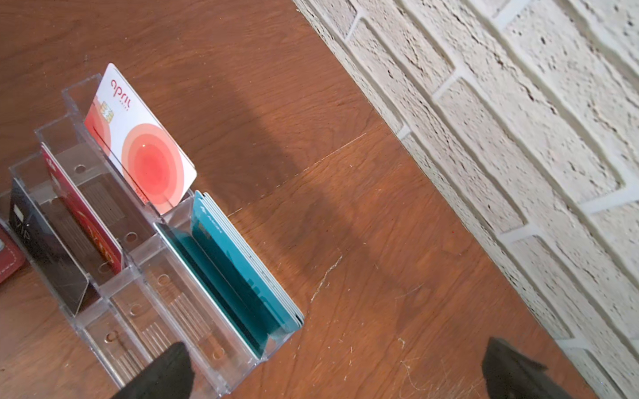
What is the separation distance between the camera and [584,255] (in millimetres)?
286

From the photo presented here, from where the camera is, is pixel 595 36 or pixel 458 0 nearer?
pixel 595 36

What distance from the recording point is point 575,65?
0.223 m

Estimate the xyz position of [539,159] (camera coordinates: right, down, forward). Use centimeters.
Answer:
(21.5, -3.6, 27.7)

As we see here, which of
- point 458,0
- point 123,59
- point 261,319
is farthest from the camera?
point 123,59

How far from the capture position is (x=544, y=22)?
0.738 ft

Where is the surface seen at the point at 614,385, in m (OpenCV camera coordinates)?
(0.334, 0.196, 0.326)

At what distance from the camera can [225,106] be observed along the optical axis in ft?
1.095

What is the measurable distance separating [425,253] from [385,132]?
0.499 ft

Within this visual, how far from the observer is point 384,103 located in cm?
39.0

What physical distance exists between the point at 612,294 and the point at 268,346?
1.113 ft

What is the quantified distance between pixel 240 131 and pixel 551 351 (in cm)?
42.9

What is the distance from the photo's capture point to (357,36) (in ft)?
1.225

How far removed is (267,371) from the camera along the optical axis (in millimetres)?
260

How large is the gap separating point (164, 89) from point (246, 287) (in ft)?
0.805

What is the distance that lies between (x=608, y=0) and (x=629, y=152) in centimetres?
11.0

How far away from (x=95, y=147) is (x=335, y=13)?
311 millimetres

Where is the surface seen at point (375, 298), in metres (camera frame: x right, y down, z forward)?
(0.057, 0.094, 0.305)

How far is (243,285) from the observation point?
0.581 feet

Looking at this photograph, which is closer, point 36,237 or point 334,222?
point 36,237

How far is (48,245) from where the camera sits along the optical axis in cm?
22.0

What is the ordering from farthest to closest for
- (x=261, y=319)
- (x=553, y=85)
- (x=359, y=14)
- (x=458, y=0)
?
(x=359, y=14) → (x=458, y=0) → (x=553, y=85) → (x=261, y=319)

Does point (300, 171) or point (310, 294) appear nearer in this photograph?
point (310, 294)
